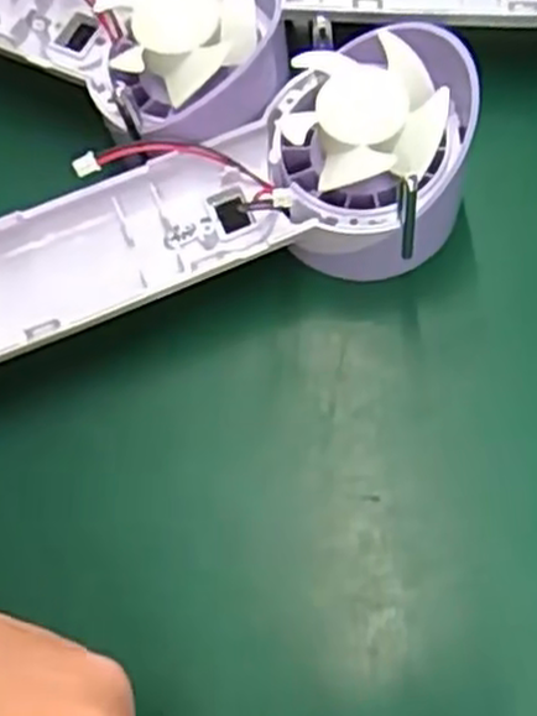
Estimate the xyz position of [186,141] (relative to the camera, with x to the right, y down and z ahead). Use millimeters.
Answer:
(-24, -65, 273)

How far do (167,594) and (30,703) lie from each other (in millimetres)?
79

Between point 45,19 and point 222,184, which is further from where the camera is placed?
point 45,19

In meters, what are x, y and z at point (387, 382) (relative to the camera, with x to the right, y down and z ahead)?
(0.037, 0.008, 0.267)

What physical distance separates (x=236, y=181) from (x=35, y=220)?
2.42 inches

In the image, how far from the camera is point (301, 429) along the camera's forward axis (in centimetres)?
26.4

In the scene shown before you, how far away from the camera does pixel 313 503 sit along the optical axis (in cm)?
25.5

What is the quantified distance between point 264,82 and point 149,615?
0.16m

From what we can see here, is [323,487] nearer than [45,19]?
Yes

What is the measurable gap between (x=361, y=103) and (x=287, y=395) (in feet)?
0.29

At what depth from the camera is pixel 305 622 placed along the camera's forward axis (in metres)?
0.24

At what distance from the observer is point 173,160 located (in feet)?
0.90

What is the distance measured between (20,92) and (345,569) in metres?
0.19

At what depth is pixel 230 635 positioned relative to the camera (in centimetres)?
24.8

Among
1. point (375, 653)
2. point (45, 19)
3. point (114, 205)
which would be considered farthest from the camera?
point (45, 19)

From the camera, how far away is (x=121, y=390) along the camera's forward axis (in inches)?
11.43

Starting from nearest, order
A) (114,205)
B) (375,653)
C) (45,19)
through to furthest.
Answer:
(375,653) < (114,205) < (45,19)

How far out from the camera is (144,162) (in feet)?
0.90

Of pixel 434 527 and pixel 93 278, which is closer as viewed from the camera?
pixel 434 527

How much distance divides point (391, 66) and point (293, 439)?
0.371ft

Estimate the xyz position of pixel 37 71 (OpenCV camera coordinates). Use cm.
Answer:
(-7.4, -9.2, 29.8)

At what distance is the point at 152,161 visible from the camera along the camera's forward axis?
27.3 centimetres

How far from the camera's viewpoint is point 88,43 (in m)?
0.31
